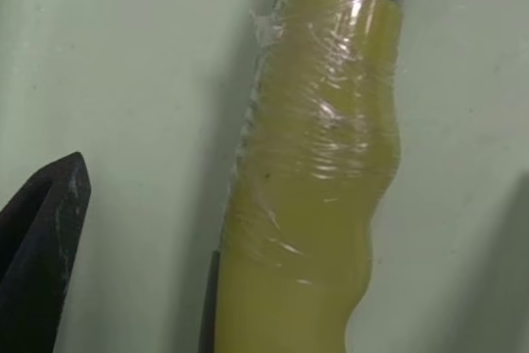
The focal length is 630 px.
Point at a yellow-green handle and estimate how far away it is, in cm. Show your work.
Pixel: (319, 158)
Edge pixels: (222, 244), (369, 277)
Size in the image = sqrt((369 - 222)^2 + (277 - 244)^2) = 151 px
Real size: about 2.7 cm
Depth = focal length * real size / size in the image = 630 * 2.7 / 151 = 11.3 cm
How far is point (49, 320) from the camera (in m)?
0.101
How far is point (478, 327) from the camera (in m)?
0.136
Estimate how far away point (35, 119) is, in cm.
13.5
